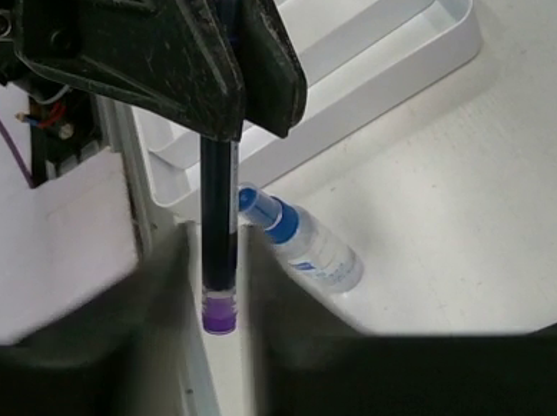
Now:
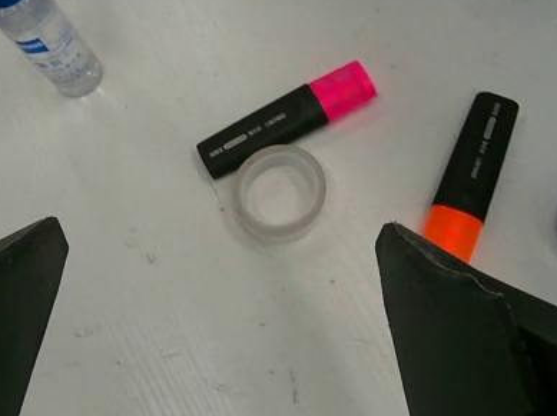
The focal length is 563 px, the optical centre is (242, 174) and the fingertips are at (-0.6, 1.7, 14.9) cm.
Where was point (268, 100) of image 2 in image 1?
[541, 325]
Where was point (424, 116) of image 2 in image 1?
out of view
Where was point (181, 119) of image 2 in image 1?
[441, 329]
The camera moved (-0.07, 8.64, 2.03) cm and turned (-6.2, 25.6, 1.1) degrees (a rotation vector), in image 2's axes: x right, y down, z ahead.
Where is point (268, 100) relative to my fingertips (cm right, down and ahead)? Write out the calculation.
In image 1: (541, 325)
Lens distortion: small
Without the rotation = (541, 325) rotated by (6.2, -25.6, -1.1) degrees = (264, 244)
Shift in y = 244 - 100 = 144 px
Pixels from centre = 244 - 174 = 70 px
Depth = (focal length * move down - pixels from centre * move ahead) / shift = (563 * 8.64 - 70 * 2.03) / 144 = (4864.32 - 142.1) / 144 = 4722.22 / 144 = 32.8 cm
Right of the camera = (x - centre x) * depth / focal length = (268 - 242) * 32.8 / 563 = 1.5 cm
Down from the camera = (y - centre y) * depth / focal length = (100 - 174) * 32.8 / 563 = -4.3 cm
Offset = (right, down, depth) - fingertips = (1.5, -4.3, 32.8) - (-0.6, 1.7, 14.9) = (2.1, -6.0, 17.9) cm
Between the fingers? no
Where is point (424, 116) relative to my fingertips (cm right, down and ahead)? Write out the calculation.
In image 1: out of view, so can't triangulate
Estimated depth ~ 32.0 cm
Right of the camera = (x - centre x) * depth / focal length = (424 - 242) * 32.0 / 563 = 10.3 cm
Down from the camera = (y - centre y) * depth / focal length = (116 - 174) * 32.0 / 563 = -3.3 cm
Offset = (right, down, depth) - fingertips = (10.3, -3.3, 32.0) - (-0.6, 1.7, 14.9) = (10.9, -5.0, 17.1) cm
Between the fingers? no
